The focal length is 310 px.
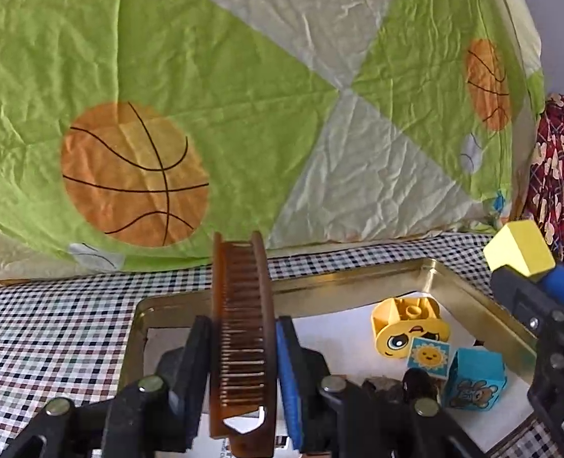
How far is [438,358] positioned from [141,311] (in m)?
0.224

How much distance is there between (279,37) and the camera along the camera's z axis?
28.6 centimetres

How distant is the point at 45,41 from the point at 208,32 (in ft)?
0.560

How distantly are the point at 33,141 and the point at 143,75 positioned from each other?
13.3 centimetres

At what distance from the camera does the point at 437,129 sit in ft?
1.282

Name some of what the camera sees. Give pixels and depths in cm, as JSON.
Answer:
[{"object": "tray", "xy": [352, 289], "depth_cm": 28.0}, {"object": "brown comb", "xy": [243, 332], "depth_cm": 11.0}]

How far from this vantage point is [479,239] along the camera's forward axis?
1.400 feet

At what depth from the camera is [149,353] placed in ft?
0.703

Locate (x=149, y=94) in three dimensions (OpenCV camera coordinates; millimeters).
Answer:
(-125, -134, 262)

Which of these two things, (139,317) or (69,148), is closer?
(139,317)

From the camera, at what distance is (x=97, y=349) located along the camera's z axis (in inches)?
8.92

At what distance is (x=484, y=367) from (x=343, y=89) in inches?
12.13

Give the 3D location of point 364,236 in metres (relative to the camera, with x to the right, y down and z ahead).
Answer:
(0.113, 0.009, 0.412)

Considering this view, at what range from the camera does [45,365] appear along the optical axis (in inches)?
7.67

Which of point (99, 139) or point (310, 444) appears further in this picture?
point (99, 139)

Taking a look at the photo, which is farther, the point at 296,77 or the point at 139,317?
the point at 296,77

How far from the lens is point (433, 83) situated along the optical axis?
0.366 metres

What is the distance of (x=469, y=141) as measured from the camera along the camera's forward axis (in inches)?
16.45
